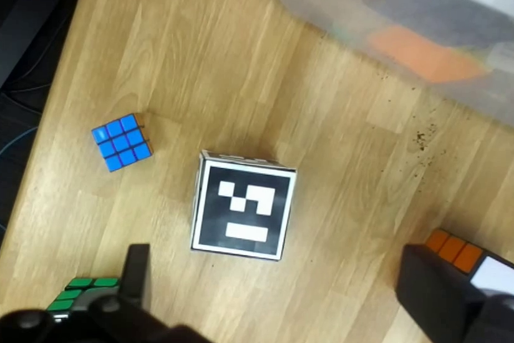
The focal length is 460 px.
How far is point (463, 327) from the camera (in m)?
0.123
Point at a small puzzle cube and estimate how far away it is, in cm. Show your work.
Position in the image: (120, 139)
Edge pixels: (99, 151), (143, 133)
Apparent size = sqrt((143 - 99)^2 + (151 - 133)^2) = 48 px
Real size ≈ 3.0 cm
Depth = focal length * real size / apparent size = 460 * 3.0 / 48 = 28.8 cm
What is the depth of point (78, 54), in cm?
30.3
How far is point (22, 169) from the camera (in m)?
1.054
